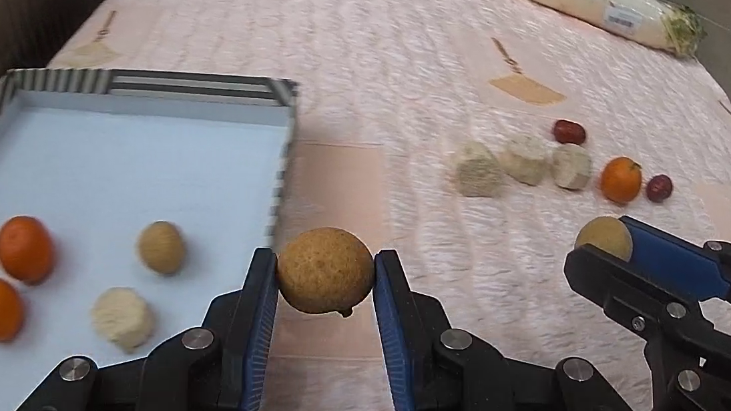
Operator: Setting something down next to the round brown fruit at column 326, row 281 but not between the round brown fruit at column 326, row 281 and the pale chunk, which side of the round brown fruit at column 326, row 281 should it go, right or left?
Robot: right
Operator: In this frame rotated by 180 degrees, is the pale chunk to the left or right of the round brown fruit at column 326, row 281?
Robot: right
